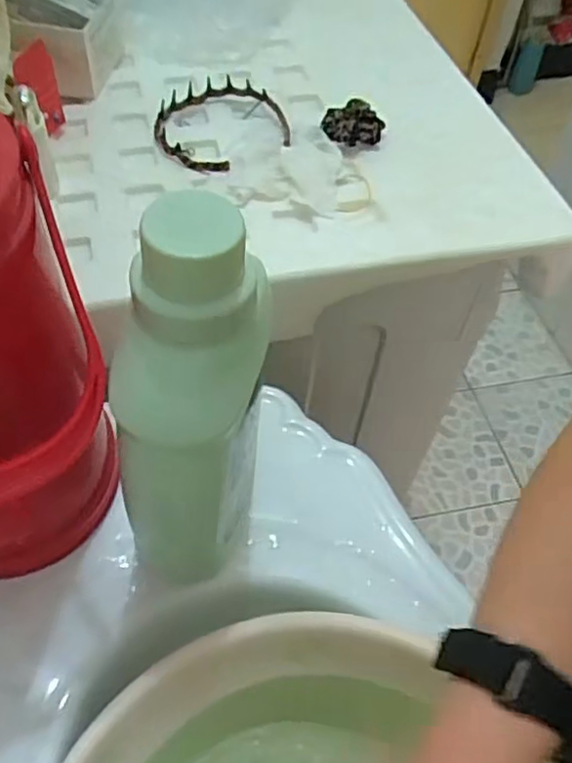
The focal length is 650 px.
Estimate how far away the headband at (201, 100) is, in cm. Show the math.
Opposite edges: (153, 127), (290, 128)
Actual size ≈ 15.2 cm
Apparent size = √((290 − 153)² + (128 − 127)²) = 137 px
Distance = focal length × actual size / apparent size = 650 × 15.2 / 137 = 72.1 cm
